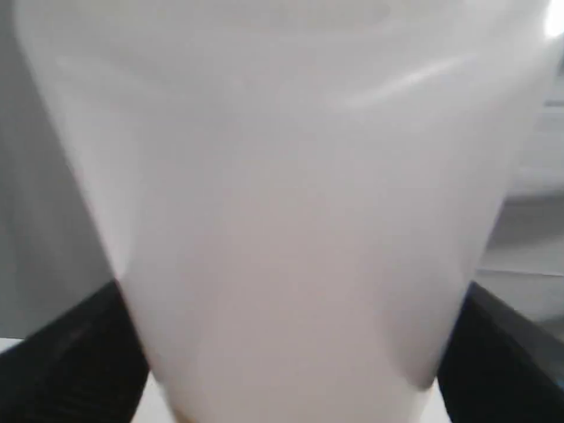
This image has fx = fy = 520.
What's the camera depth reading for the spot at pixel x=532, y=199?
1329 millimetres.

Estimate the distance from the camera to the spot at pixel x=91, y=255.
1213 millimetres.

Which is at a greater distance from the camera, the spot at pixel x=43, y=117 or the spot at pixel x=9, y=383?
The spot at pixel x=43, y=117.

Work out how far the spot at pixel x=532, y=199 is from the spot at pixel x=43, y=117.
1156 millimetres.

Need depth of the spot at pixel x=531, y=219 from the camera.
1353 millimetres.

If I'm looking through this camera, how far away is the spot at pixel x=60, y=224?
1179 millimetres.

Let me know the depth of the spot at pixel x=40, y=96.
1047 millimetres.

